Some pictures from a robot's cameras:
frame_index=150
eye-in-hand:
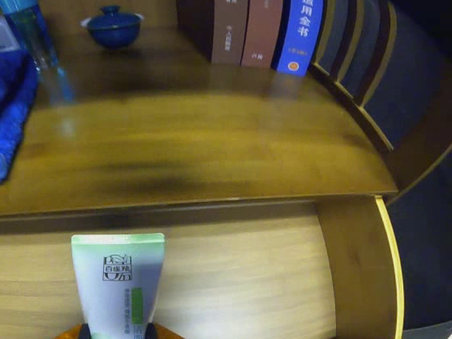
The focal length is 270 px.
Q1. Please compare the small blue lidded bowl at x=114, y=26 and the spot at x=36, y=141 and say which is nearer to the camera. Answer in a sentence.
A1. That would be the spot at x=36, y=141.

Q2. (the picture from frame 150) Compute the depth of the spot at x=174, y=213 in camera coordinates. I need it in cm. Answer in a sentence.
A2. The camera is 28.3 cm from the spot at x=174, y=213.

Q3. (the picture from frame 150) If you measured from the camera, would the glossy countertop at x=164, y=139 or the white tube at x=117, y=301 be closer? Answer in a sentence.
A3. That's the white tube.

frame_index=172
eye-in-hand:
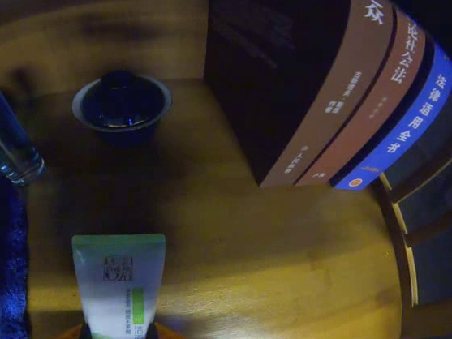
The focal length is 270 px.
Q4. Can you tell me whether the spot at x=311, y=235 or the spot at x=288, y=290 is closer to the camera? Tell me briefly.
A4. The spot at x=288, y=290, it seems.

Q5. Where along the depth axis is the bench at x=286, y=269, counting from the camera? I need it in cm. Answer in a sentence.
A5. The bench at x=286, y=269 sits about 18.6 cm away.

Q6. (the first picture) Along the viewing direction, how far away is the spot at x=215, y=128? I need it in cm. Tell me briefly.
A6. Looks like 21.6 cm.

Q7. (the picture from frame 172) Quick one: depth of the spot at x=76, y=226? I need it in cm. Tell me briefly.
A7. Roughly 16.7 cm from the viewpoint.

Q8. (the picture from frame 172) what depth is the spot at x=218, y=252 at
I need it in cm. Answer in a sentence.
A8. The spot at x=218, y=252 sits about 18.1 cm away.

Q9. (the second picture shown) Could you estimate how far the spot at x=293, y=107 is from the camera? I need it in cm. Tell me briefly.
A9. Depth: 15.5 cm.

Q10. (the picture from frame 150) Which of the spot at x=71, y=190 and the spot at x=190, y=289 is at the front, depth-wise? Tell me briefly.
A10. Going with the spot at x=71, y=190.

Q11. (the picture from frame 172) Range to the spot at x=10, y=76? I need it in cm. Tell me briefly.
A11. Roughly 20.2 cm.

